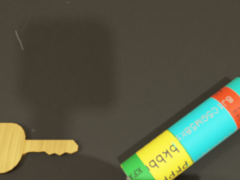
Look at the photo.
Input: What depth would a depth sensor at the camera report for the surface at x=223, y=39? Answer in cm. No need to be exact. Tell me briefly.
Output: 19 cm.
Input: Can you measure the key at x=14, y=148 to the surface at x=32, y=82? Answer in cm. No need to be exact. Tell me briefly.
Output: 4 cm
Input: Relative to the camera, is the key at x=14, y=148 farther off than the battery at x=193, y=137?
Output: yep
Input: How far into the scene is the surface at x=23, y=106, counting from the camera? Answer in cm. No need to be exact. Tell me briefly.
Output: Roughly 20 cm from the viewpoint.
